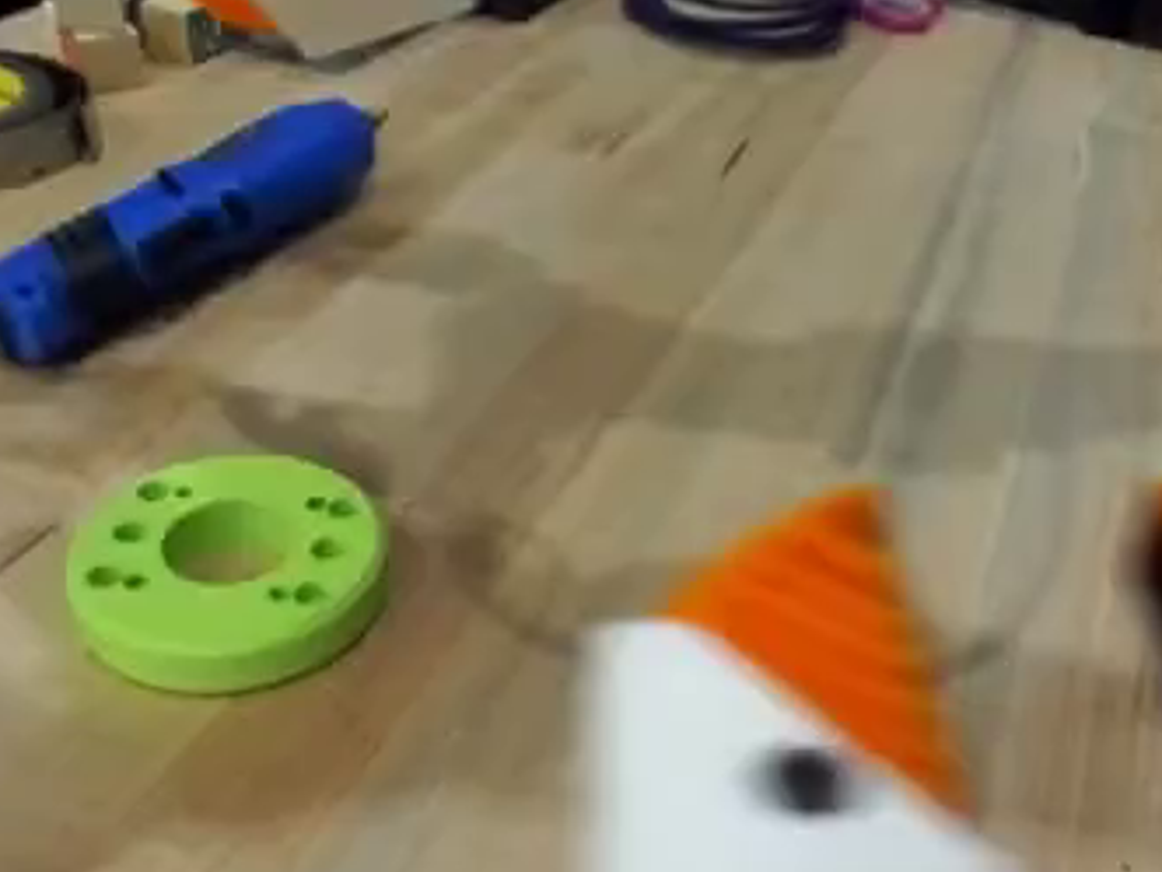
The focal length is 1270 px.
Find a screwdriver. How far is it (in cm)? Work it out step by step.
Location: (169, 229)
Edges: (151, 173), (210, 284)
Size in pixels = sqrt((210 - 151)^2 + (284 - 173)^2) = 126 px
True size ≈ 4.7 cm
Distance from the camera = focal length * true size / size in pixels = 1270 * 4.7 / 126 = 47.4 cm
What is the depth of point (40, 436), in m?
0.432
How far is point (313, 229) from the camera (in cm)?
56.5
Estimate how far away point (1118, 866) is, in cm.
34.1
